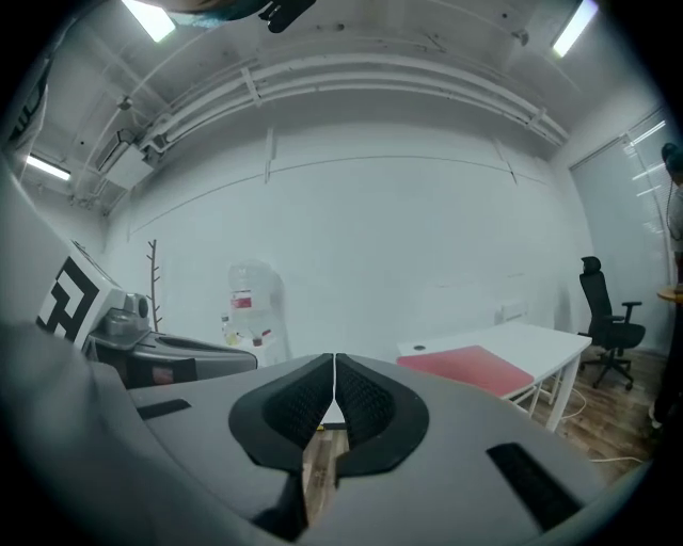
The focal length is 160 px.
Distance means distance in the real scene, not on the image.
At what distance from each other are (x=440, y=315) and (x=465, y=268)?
400 millimetres

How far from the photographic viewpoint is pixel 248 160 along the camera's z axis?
117.3 cm

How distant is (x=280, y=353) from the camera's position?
37.46 inches

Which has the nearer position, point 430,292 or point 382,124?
point 430,292

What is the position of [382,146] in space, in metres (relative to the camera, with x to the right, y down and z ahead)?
(0.349, -1.055, 1.127)

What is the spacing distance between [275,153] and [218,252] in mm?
986

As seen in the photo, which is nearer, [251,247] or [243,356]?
[243,356]

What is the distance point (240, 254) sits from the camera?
110.1cm

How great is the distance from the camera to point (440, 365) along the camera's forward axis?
1.793 ft

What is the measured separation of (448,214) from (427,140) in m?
0.775

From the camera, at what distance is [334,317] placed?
1.034 m

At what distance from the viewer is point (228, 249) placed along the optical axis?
1.110 metres

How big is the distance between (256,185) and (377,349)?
1.554 metres

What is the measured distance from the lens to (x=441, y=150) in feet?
3.613

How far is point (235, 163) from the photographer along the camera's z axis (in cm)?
117.9

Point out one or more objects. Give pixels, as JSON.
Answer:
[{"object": "water dispenser", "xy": [249, 315]}, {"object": "office chair", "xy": [604, 321]}, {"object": "counter", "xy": [539, 342]}]

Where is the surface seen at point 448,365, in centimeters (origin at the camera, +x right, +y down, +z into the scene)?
(43.7, 37.8, 52.8)

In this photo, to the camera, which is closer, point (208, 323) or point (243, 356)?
point (243, 356)
